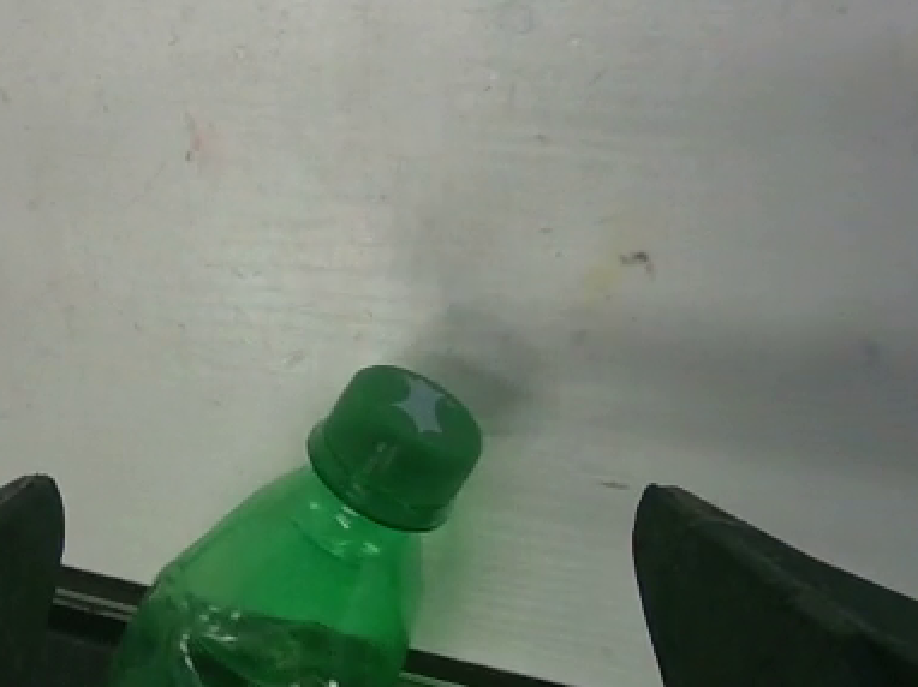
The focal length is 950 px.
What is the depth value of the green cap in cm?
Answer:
~17.8 cm
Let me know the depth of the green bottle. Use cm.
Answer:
~19.1 cm
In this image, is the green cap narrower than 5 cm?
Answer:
yep
